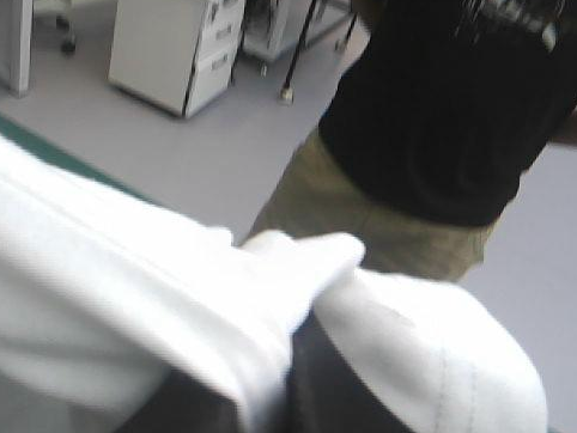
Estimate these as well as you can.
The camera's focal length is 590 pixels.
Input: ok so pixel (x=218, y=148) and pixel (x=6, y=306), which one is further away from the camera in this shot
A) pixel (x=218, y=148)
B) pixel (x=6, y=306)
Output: A
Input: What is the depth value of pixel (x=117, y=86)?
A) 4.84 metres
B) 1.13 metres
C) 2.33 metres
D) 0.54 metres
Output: C
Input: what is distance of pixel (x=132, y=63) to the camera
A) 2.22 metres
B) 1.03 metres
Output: A
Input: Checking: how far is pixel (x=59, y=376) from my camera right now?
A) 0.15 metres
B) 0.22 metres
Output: A
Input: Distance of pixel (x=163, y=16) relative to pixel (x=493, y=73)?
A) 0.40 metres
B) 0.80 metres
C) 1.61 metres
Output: C
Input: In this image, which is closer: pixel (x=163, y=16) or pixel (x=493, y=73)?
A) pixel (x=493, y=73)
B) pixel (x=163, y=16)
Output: A
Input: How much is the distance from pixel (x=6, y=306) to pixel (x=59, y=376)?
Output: 0.02 metres
